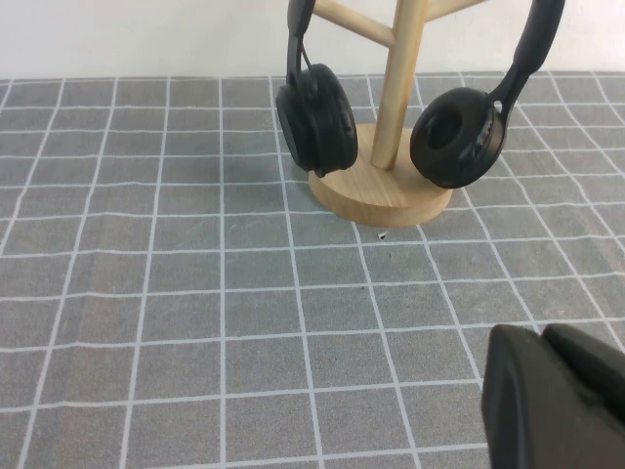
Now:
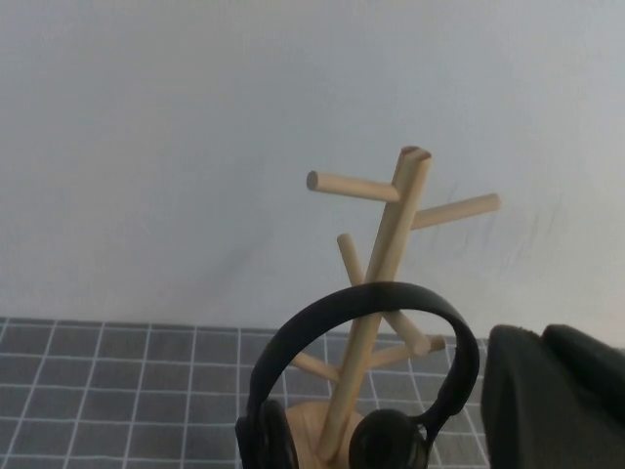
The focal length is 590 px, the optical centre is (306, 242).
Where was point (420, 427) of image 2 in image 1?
[495, 102]
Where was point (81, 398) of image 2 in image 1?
[102, 138]
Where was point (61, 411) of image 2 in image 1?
[81, 150]
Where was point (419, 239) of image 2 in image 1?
out of view
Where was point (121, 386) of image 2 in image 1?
[145, 128]
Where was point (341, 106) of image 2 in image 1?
out of view
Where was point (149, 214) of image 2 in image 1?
out of view
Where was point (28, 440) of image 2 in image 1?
[48, 173]
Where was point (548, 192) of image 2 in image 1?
out of view
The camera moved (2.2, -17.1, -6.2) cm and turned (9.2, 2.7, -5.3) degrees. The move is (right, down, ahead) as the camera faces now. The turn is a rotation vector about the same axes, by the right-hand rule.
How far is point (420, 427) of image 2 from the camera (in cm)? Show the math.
Match in image 1: (495, 102)
Lens distortion: small
Without the rotation = (495, 102) rotated by (-9.2, -2.7, 5.3) degrees = (468, 216)
Disparity in y = 216 - 427 = -211 px
Pixels from centre = 216 - 242 = -26 px
Depth = (focal length * move down - pixels from centre * move ahead) / disparity = (590 * (-17.1) - (-26) * (-6.2)) / (-211) = (-10089 - 161.2) / (-211) = -10250.2 / (-211) = 48.6 cm
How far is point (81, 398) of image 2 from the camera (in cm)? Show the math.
Match in image 1: (102, 138)
Lens distortion: small
Without the rotation = (102, 138) rotated by (-9.2, -2.7, 5.3) degrees = (80, 213)
Disparity in y = 213 - 398 = -185 px
Pixels from centre = 213 - 242 = -29 px
Depth = (focal length * move down - pixels from centre * move ahead) / disparity = (590 * (-17.1) - (-29) * (-6.2)) / (-185) = (-10089 - 179.8) / (-185) = -10268.8 / (-185) = 55.5 cm
